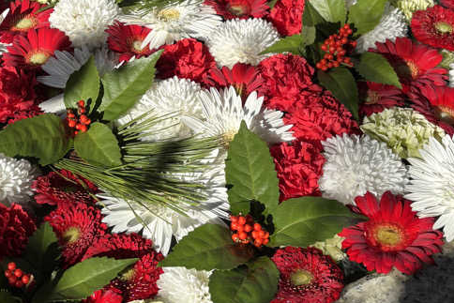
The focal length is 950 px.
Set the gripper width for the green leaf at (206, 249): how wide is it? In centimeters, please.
My estimate is 3.3cm.
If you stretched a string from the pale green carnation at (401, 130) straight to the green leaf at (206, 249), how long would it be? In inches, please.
Just about 8.1in.
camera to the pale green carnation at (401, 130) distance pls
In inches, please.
Roughly 30.9in.
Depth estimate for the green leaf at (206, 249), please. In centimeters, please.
69.5cm, roughly.
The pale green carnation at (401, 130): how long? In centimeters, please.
Maybe 6.5cm.
